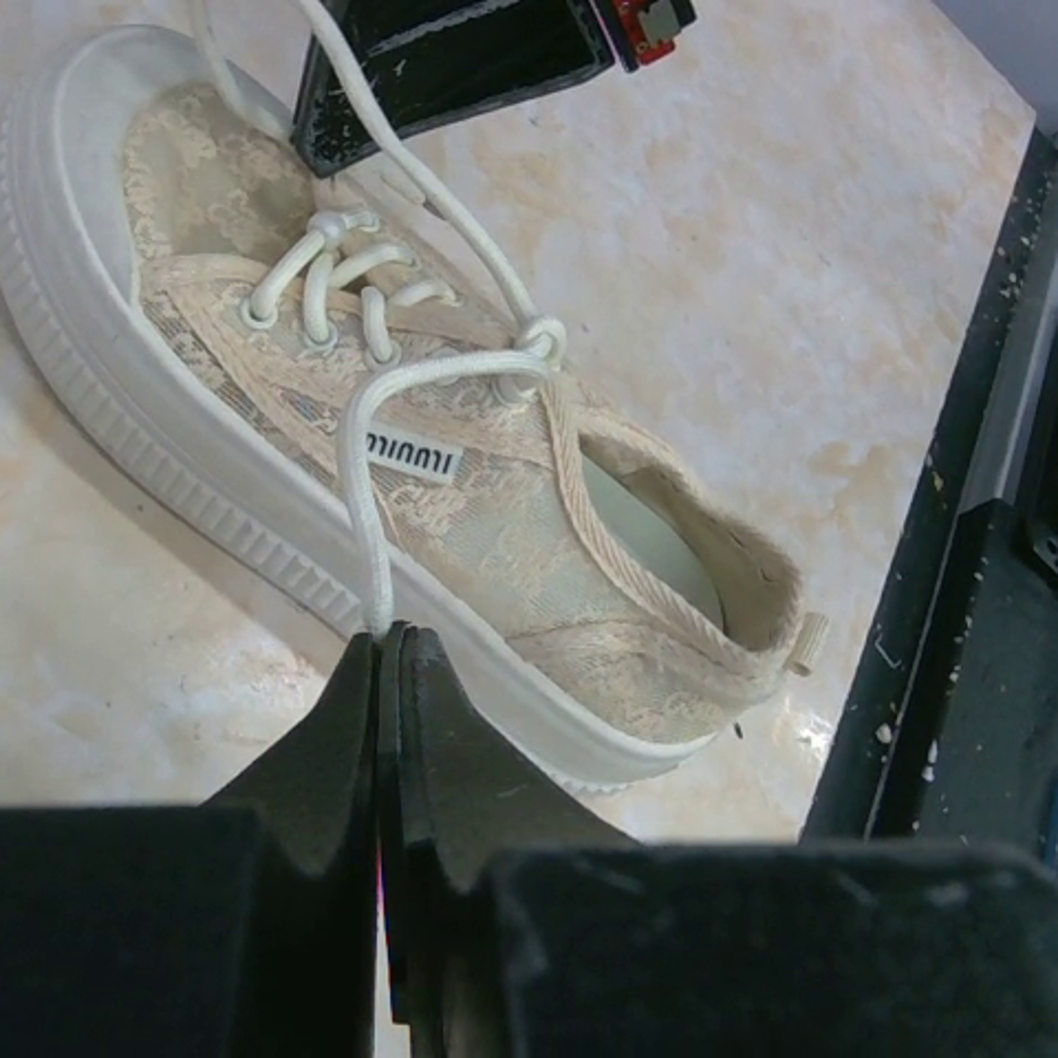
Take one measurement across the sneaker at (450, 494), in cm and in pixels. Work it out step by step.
True size ≈ 23.3 cm
Endpoints: (33, 77), (700, 744)
Size in the image = √((700 − 33)² + (744 − 77)²) = 943 px
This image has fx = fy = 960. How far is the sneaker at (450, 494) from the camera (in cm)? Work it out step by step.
Depth = focal length × true size ÷ size in the image = 960 × 23.3 ÷ 943 = 23.7 cm
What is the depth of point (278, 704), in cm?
24.8
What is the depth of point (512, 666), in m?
0.23
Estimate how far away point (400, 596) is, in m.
0.22
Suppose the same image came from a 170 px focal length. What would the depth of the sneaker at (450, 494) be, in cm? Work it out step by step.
Depth = focal length × true size ÷ size in the image = 170 × 23.3 ÷ 943 = 4.2 cm
